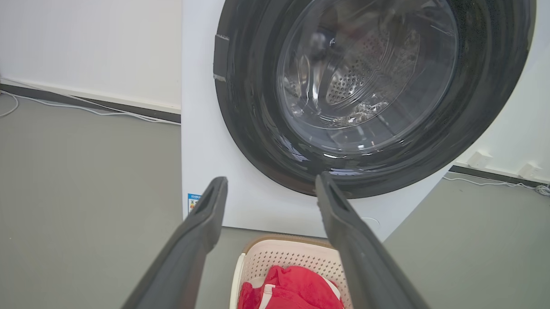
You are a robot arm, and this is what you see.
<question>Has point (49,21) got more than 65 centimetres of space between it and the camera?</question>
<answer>Yes</answer>
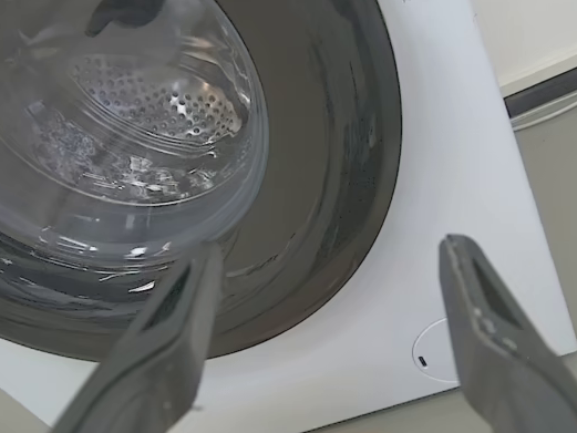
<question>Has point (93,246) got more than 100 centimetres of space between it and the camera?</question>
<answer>No</answer>
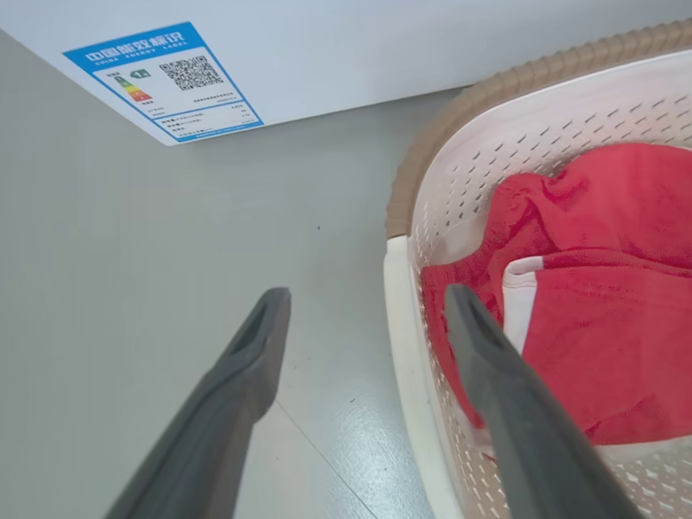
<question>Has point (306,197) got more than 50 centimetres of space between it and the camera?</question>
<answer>No</answer>
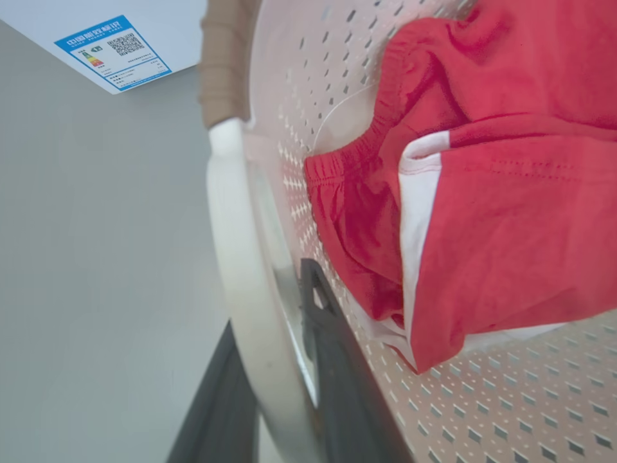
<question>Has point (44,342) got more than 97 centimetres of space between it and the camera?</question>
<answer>No</answer>
